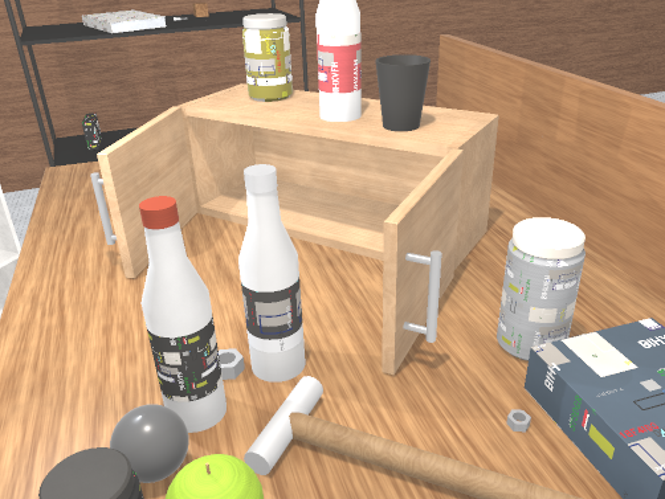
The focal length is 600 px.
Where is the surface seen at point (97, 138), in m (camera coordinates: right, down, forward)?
(-0.597, -0.283, 1.536)

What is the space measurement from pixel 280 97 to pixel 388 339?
491mm

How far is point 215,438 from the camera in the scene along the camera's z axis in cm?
57.6

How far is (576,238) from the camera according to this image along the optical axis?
0.604m

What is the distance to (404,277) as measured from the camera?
2.007 feet

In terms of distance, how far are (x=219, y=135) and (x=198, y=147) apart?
5.4cm

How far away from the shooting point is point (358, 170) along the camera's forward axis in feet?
3.352

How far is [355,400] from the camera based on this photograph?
617 mm

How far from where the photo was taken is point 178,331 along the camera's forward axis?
0.528 metres

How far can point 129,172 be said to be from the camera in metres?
0.813

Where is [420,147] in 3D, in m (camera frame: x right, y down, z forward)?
(0.112, -0.130, 0.764)

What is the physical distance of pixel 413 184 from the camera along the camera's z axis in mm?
977
